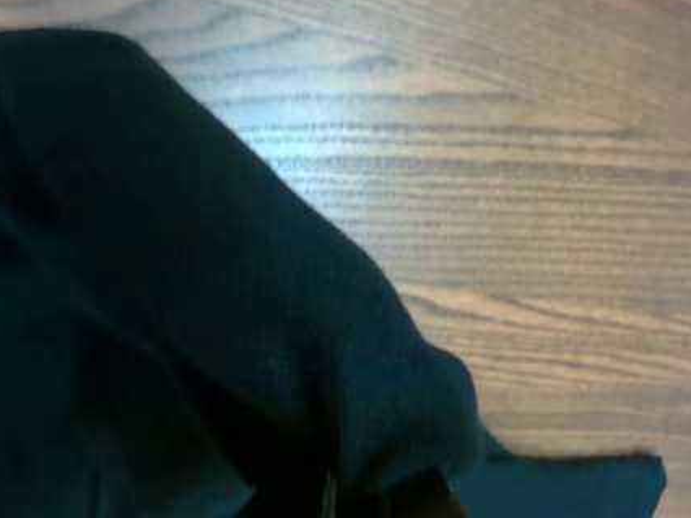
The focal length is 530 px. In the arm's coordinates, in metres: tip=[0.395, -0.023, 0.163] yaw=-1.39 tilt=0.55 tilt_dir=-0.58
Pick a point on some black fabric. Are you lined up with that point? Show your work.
Black fabric: pixel (134, 348)
Where the gripper would land: (217, 274)
Gap right in the picture ≈ -0.037 m
Gap up in the picture ≈ -0.030 m
Picture right, in the arm's axes = (cos(yaw), sin(yaw)) = (cos(-1.39), sin(-1.39)) = (0.180, -0.984)
Picture up, in the arm's axes = (-sin(yaw), cos(yaw)) = (0.984, 0.180)
Move = gap right * picture right + gap up * picture up = -0.037 * (0.180, -0.984) + (-0.030) * (0.984, 0.180) = (-0.036, 0.031) m
New position = tip + move = (0.395, -0.023) + (-0.036, 0.031) = (0.359, 0.008) m
Length of the move = sqrt((-0.036)^2 + 0.031^2) = 0.048 m
Lined up (within 0.02 m)? 0.048 >= 0.02, so no
